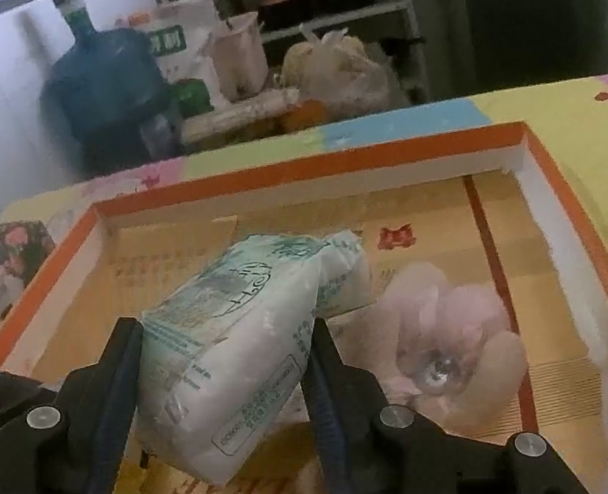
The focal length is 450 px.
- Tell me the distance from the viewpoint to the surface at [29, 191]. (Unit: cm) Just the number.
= 81.9
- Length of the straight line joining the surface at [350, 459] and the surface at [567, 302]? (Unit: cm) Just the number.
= 14.9
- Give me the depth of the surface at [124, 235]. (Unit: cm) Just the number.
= 31.1
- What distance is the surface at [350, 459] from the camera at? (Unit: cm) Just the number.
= 7.3
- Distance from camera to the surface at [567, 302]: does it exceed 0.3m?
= Nope
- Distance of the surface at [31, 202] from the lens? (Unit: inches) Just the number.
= 17.5
